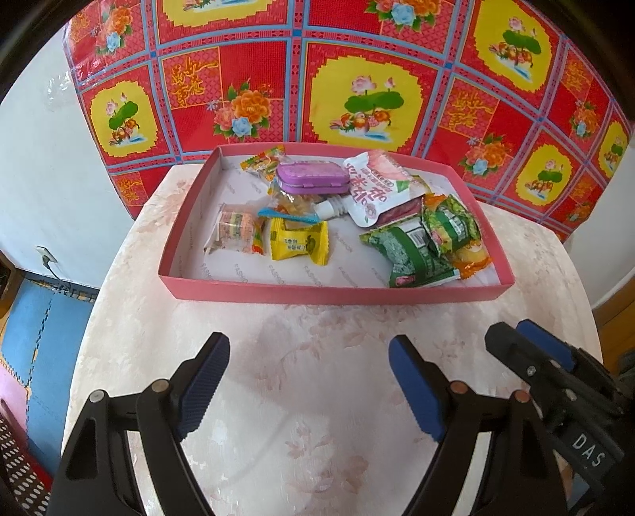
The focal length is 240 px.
A straight line from the green packet at x=412, y=258 to the white spout pouch at x=371, y=188 would be 74 mm long.
Going straight from the purple tin at x=313, y=180 to the shallow pink tray at x=329, y=293 covers 88 mm.
Between the yellow packet at x=298, y=244 and the shallow pink tray at x=329, y=293, the greater distance from the camera belongs to the yellow packet.
The vector from the yellow packet at x=298, y=244 to point x=190, y=273 has a length of 87 mm.
Of the green packet at x=412, y=258 and the white spout pouch at x=371, y=188, the shallower in depth is the green packet.
The distance separating point x=490, y=235 and point x=361, y=452 is roughly 217 mm.
